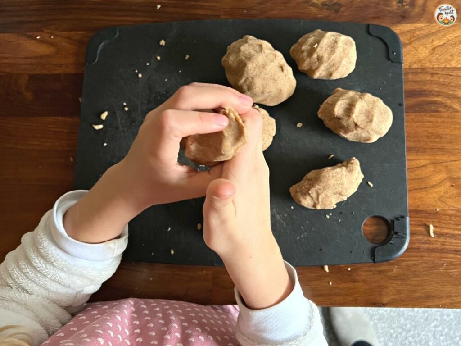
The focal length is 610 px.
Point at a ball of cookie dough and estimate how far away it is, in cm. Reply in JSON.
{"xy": [259, 71], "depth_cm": 61.8}
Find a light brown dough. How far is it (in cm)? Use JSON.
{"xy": [328, 185], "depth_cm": 60.9}
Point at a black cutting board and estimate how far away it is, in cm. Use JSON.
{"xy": [282, 153], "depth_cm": 64.2}
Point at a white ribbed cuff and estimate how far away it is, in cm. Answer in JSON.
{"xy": [77, 245], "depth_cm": 56.1}
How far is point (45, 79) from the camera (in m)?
0.680
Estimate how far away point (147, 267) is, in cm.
63.8
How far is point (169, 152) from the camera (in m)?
0.488
